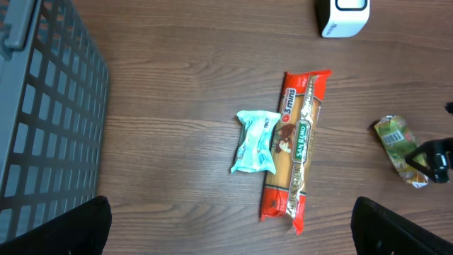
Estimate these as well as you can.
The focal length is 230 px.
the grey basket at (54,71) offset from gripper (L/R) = 19.5 cm to the left
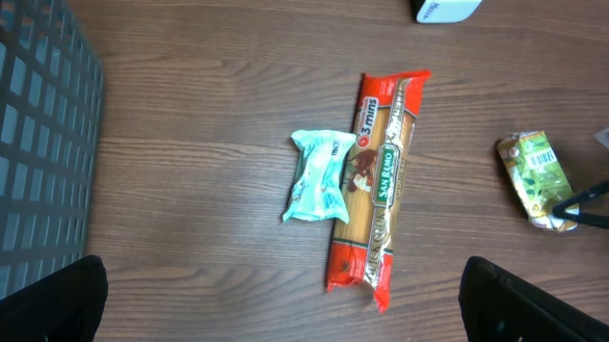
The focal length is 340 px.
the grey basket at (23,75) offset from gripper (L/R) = 19.5 cm to the left
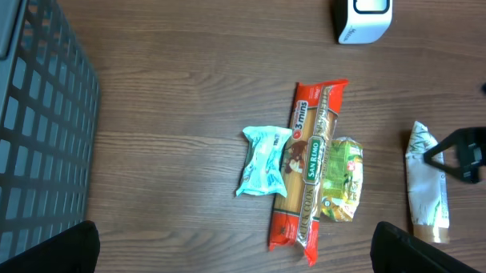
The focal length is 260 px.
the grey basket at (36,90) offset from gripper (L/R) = 19.3 cm to the left
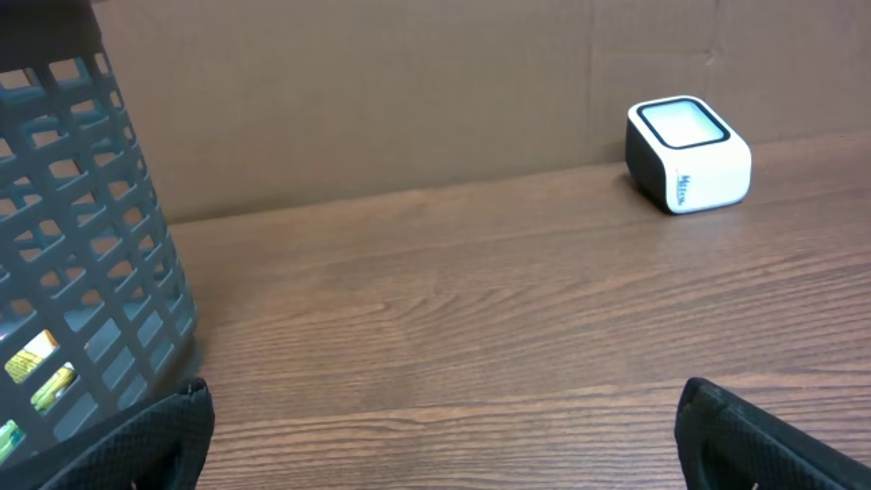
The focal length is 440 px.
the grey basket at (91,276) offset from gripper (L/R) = 19.8 cm to the left
